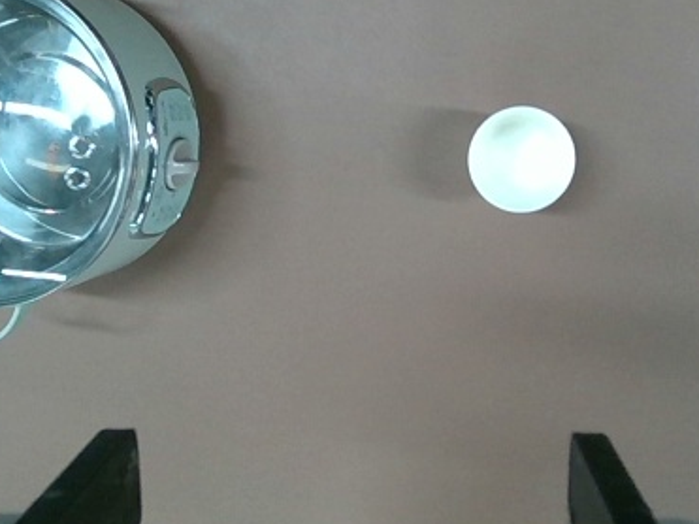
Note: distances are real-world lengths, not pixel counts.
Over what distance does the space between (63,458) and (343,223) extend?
35.5cm

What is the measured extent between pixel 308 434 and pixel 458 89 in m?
0.336

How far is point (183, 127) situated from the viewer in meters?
0.565

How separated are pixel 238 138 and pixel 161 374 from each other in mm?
229

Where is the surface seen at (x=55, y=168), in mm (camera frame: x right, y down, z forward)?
(-231, -75, 587)

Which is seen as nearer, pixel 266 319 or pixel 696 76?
pixel 696 76

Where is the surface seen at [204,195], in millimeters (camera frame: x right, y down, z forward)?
(-127, -60, 651)

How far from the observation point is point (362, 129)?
0.617 metres

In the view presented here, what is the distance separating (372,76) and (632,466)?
1.338 feet

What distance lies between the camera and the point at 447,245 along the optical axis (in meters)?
0.626

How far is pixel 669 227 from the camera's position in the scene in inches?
23.34

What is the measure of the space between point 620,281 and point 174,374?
1.333 feet

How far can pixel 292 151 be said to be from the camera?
63.0cm

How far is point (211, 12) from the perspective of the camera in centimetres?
61.6

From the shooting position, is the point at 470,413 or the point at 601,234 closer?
the point at 601,234

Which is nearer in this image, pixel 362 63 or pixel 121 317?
pixel 362 63

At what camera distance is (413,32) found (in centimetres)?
59.3

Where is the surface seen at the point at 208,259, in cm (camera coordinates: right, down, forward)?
(-12.5, -0.4, 66.2)

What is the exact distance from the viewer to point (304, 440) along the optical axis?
0.684 m

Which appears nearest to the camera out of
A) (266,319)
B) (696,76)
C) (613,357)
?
(696,76)

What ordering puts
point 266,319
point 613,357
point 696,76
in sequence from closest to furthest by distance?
point 696,76 → point 613,357 → point 266,319

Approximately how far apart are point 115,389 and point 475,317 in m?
0.339

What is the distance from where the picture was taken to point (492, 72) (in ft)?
1.936
